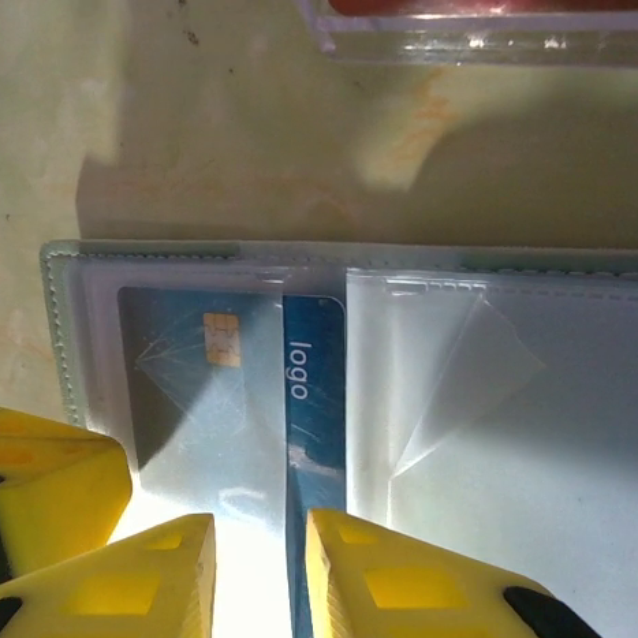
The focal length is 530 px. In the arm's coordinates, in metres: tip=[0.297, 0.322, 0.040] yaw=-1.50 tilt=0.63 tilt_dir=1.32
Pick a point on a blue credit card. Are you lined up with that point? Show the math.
Blue credit card: pixel (312, 317)
Going straight down, the gripper lands at: (306, 494)
Offset right in the image ≈ 0.002 m
Offset up in the image ≈ 0.036 m
Image right, in the arm's axes = (cos(yaw), sin(yaw)) = (cos(-1.50), sin(-1.50)) = (0.071, -0.997)
Image up, in the arm's axes = (-sin(yaw), cos(yaw)) = (0.997, 0.071)
Move = offset right * image right + offset up * image up = 0.002 * (0.071, -0.997) + 0.036 * (0.997, 0.071) = (0.036, 0.001) m
New position = tip + move = (0.297, 0.322) + (0.036, 0.001) = (0.333, 0.323) m
Distance to move = sqrt(0.036^2 + 0.001^2) = 0.036 m
Lined up (within 0.02 m)? 0.036 >= 0.02, so no
